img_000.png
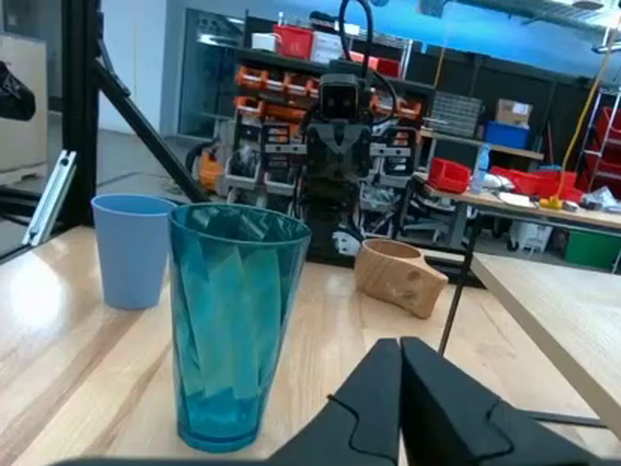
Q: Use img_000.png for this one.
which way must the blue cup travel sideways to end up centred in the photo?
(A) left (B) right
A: (B) right
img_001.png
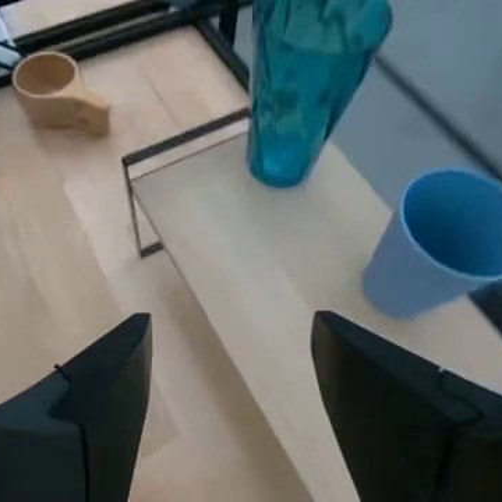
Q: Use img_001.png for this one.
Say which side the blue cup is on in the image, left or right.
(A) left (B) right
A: (B) right
